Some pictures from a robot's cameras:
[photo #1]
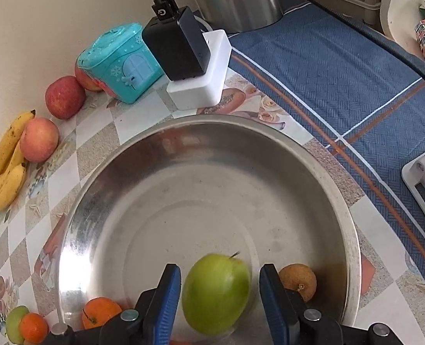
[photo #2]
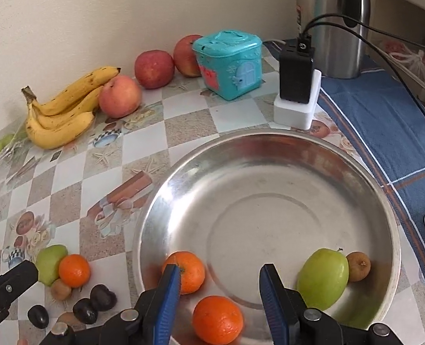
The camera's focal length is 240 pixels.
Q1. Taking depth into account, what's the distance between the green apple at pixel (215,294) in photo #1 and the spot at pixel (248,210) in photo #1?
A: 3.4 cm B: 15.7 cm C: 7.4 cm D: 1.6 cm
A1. C: 7.4 cm

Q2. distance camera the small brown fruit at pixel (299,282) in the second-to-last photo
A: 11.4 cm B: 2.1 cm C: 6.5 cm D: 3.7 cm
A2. A: 11.4 cm

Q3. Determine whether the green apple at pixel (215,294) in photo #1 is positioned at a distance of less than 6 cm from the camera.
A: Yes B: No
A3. B: No

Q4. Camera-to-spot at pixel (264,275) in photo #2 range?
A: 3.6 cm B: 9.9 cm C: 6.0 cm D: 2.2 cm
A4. B: 9.9 cm

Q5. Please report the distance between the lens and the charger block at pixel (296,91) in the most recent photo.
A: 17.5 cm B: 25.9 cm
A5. B: 25.9 cm

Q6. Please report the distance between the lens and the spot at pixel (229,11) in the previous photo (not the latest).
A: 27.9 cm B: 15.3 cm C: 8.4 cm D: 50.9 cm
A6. A: 27.9 cm

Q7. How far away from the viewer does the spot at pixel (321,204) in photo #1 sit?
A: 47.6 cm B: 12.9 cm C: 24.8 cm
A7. B: 12.9 cm

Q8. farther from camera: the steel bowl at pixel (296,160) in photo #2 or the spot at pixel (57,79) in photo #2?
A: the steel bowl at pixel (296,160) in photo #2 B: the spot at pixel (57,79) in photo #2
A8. B: the spot at pixel (57,79) in photo #2

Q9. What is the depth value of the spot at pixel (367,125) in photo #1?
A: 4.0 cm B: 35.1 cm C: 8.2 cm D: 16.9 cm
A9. D: 16.9 cm

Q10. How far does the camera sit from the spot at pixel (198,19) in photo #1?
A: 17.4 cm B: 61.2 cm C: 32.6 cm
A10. C: 32.6 cm

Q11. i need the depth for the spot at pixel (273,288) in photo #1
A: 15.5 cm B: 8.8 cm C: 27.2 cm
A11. B: 8.8 cm

